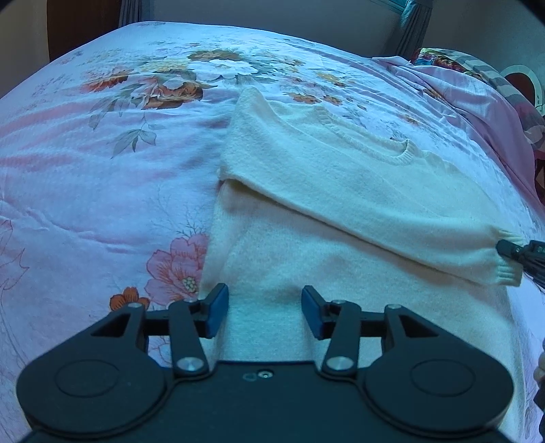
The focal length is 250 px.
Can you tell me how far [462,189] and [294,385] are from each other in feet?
1.428

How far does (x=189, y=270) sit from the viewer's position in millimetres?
166

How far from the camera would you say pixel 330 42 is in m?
1.364

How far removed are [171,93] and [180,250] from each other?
0.272 metres

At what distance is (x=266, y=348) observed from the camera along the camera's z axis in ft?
0.462

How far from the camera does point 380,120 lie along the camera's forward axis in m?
0.402

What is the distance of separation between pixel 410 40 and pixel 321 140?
1766 millimetres

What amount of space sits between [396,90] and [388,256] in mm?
666

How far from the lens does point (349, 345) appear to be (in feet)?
0.224

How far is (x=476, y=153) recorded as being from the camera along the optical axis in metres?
0.487

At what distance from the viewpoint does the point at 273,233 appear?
0.190 meters

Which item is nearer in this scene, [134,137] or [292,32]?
[134,137]

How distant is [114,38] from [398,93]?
93.4 cm

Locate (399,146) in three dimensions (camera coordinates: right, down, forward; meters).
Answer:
(0.214, -0.136, 0.351)

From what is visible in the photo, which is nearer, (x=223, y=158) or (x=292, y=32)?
(x=223, y=158)

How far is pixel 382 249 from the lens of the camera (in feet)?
0.679

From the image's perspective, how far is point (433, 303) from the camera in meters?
0.185

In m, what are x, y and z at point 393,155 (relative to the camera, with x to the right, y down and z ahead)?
(0.190, -0.113, 0.333)

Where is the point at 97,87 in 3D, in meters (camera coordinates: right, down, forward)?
(-0.291, -0.247, 0.312)

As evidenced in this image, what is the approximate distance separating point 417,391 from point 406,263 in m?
0.185

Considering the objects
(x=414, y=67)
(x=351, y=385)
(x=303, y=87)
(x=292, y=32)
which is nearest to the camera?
(x=351, y=385)

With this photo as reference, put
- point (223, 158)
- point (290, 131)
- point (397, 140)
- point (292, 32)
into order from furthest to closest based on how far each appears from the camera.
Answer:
point (292, 32), point (397, 140), point (290, 131), point (223, 158)
